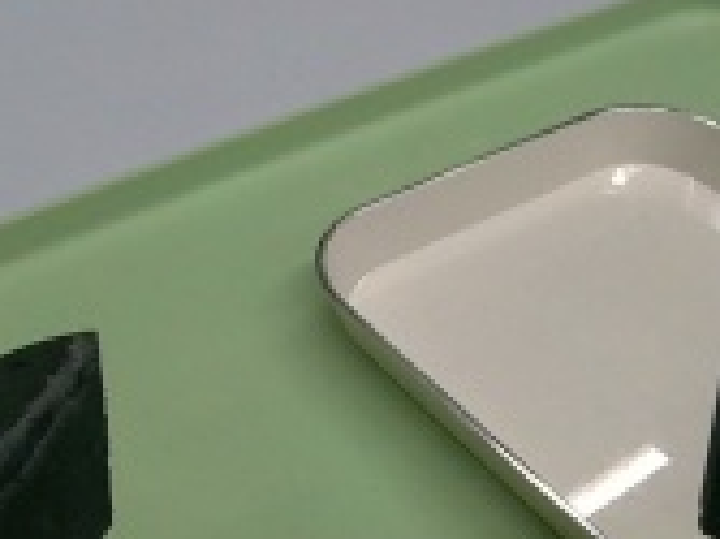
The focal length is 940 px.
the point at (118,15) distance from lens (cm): 42
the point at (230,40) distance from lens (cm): 40
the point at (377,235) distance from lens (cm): 27
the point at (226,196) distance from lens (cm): 30
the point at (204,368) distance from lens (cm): 24
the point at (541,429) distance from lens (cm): 23
